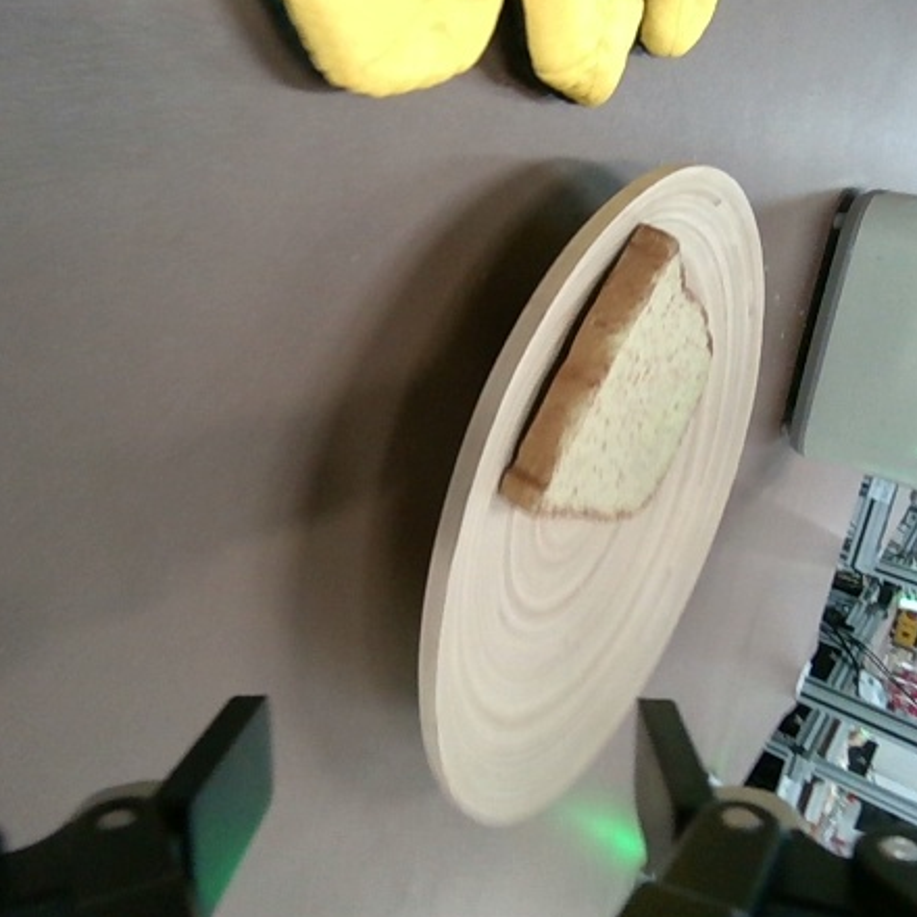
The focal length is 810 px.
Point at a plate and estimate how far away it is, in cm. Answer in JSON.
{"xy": [549, 613], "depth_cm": 39.3}
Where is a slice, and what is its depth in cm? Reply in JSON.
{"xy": [605, 434], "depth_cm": 32.3}
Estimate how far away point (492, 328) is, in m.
0.309
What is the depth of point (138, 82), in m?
0.171
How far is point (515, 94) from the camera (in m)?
0.278
